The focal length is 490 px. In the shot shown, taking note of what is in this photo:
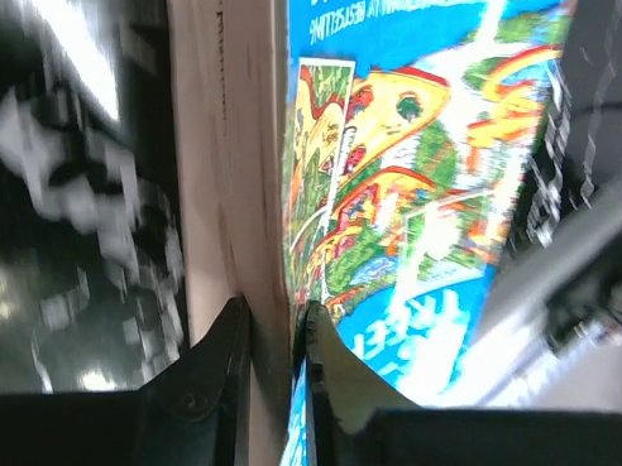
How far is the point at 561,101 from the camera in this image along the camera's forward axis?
0.784 ft

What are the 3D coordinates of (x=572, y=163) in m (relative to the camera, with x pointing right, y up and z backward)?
(0.140, 0.037, -0.271)

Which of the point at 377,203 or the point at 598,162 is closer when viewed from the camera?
the point at 377,203

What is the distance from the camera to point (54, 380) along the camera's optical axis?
149 millimetres

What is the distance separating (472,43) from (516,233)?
0.474 ft

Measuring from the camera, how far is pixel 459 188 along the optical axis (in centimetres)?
18.1

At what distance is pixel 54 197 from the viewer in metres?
0.125

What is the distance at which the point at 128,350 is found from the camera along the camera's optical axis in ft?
0.523

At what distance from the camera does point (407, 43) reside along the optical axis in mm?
137

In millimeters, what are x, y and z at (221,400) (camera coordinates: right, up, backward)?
(-14, -26, -74)

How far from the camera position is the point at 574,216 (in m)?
0.303

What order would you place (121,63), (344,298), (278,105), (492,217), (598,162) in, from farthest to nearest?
(598,162) > (492,217) > (344,298) > (121,63) > (278,105)

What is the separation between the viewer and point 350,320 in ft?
0.584

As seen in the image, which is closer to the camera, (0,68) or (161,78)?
(0,68)

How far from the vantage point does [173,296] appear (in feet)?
0.527

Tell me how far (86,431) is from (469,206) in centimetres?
17.4

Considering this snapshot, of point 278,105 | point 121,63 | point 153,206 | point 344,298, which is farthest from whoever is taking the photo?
point 344,298

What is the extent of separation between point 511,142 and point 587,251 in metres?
0.198

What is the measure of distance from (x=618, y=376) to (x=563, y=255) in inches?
11.30

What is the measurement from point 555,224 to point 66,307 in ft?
0.864

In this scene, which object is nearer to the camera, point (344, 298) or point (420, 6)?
point (420, 6)

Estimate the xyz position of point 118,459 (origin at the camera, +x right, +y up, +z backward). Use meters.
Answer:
(-0.015, -0.018, -0.037)

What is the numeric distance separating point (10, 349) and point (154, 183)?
0.208 feet
